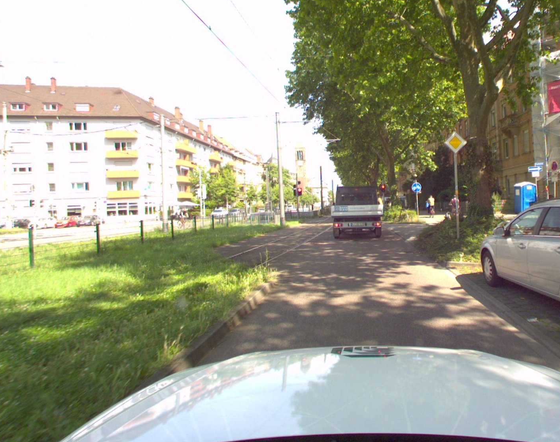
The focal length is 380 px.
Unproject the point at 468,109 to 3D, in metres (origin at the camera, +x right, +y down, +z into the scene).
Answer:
(5.63, -3.29, 10.40)

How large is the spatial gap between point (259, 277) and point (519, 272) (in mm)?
4333

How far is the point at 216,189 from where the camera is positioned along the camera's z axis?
6103cm

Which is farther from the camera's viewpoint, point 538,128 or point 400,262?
point 538,128

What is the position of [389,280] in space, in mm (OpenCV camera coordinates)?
(2109, 1115, 7060)

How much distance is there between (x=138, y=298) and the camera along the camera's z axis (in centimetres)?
663

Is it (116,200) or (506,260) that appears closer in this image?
(506,260)

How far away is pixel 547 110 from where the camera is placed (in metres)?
22.8

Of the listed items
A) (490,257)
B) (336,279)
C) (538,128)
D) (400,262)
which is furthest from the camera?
(538,128)

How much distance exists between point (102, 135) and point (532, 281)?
211ft

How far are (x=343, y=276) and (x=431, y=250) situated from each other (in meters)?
3.10

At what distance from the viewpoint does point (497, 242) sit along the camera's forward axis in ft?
18.5

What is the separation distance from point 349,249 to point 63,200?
58.4 m

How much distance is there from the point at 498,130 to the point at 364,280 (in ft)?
119

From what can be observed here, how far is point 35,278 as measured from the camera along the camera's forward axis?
32.5 ft

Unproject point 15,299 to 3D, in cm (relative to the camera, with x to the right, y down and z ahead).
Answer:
(-401, 119, 708)

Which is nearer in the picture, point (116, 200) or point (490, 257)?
point (490, 257)

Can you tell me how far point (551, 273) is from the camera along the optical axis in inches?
161

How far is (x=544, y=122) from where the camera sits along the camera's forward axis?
2301 cm

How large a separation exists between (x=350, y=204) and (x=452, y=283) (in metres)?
11.0

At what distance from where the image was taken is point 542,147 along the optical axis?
23317 mm

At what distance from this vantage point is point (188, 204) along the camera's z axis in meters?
67.8

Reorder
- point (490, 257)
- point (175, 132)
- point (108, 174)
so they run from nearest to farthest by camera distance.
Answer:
point (490, 257) → point (108, 174) → point (175, 132)
